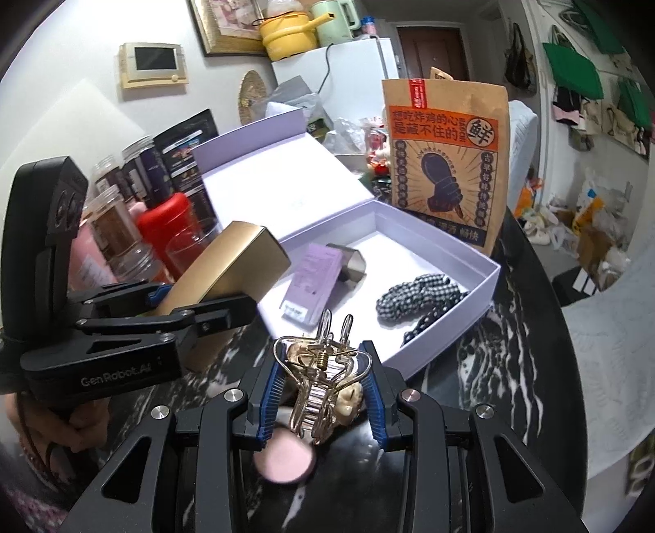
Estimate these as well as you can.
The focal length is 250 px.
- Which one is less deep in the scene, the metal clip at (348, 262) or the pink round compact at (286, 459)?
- The pink round compact.
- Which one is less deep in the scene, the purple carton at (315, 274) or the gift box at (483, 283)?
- The gift box.
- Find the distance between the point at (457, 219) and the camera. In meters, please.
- Roughly 0.288 m.
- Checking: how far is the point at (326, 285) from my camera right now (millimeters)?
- Roughly 278 mm.
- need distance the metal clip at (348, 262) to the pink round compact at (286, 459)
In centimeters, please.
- Roughly 21.6 cm.
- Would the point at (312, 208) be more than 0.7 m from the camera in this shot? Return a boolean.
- False
